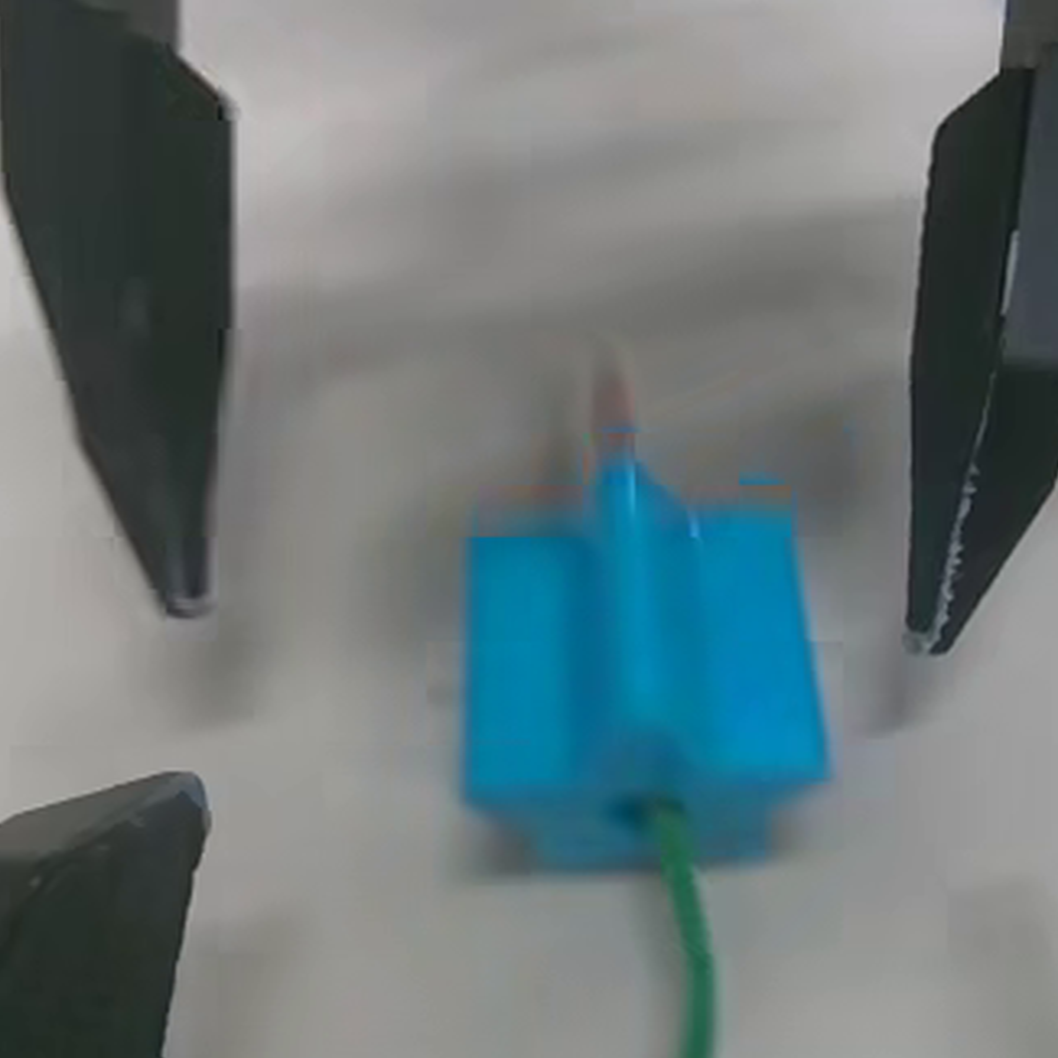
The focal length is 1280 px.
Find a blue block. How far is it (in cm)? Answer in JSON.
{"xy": [636, 626], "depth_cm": 11.5}
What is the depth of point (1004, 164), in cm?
10.8
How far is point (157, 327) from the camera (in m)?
0.120
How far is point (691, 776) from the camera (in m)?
0.117
